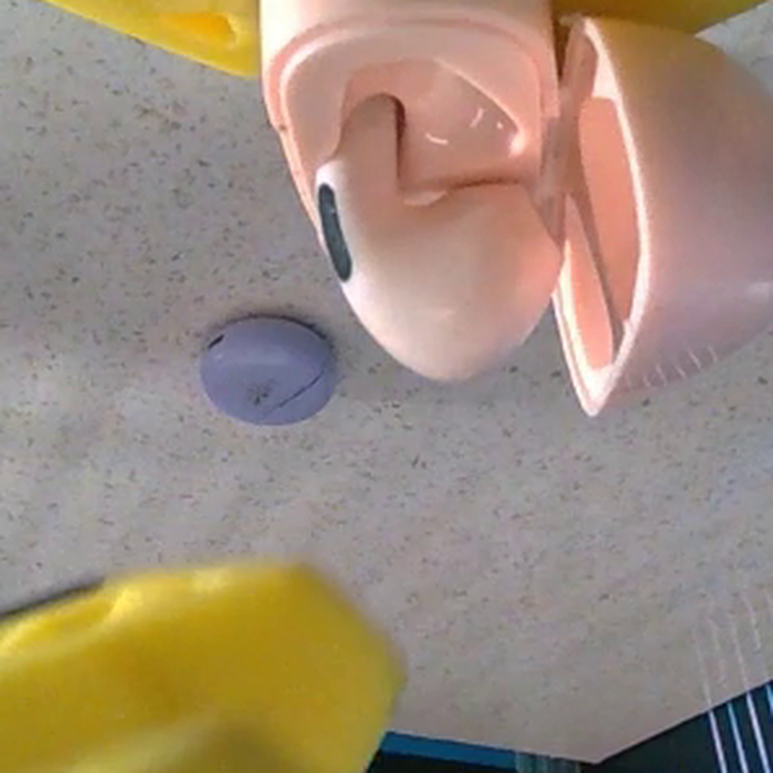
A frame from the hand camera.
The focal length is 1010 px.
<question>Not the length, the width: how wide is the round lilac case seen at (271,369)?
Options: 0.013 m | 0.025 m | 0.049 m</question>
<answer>0.049 m</answer>
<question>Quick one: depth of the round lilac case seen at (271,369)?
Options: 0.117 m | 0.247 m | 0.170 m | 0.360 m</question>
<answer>0.360 m</answer>
